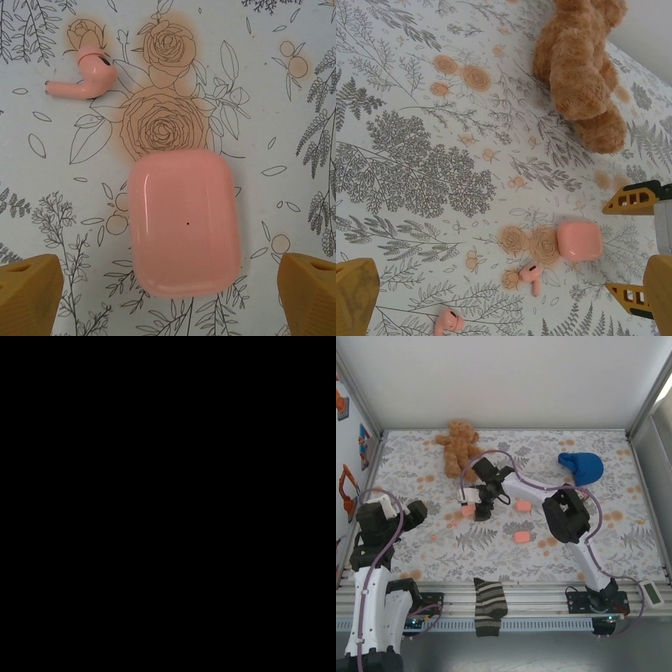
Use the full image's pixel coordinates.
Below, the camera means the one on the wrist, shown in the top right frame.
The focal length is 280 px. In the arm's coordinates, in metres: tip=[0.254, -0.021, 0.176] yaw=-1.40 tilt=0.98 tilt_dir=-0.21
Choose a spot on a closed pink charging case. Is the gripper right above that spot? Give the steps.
Closed pink charging case: at (578, 241)
Going straight down, the gripper lands at: (414, 287)
Gap right in the image ≈ 0.168 m
Gap up in the image ≈ 0.048 m
Image right, in the arm's axes = (cos(yaw), sin(yaw)) = (cos(-1.40), sin(-1.40)) = (0.170, -0.985)
Image up, in the arm's axes = (-sin(yaw), cos(yaw)) = (0.985, 0.170)
Move = gap right × image right + gap up × image up = 0.168 × (0.170, -0.985) + 0.048 × (0.985, 0.170) = (0.076, -0.157) m
Goal = tip + move = (0.254, -0.021) + (0.076, -0.157) = (0.330, -0.178) m
Length of the move = √(0.076² + (-0.157)²) = 0.174 m
Lined up (within 0.02 m)? 0.174 ≥ 0.02, so no
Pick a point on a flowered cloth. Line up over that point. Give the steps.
Flowered cloth: at (411, 176)
Going straight down, the gripper lands at: (414, 287)
Gap right in the image ≈ -0.016 m
Gap up in the image ≈ 0.099 m
Image right, in the arm's axes = (cos(yaw), sin(yaw)) = (cos(-1.40), sin(-1.40)) = (0.170, -0.985)
Image up, in the arm's axes = (-sin(yaw), cos(yaw)) = (0.985, 0.170)
Move = gap right × image right + gap up × image up = -0.016 × (0.170, -0.985) + 0.099 × (0.985, 0.170) = (0.095, 0.033) m
Goal = tip + move = (0.254, -0.021) + (0.095, 0.033) = (0.349, 0.012) m
Length of the move = √(0.095² + 0.033²) = 0.101 m
Lined up before the move (within 0.02 m)? 0.101 ≥ 0.02, so no
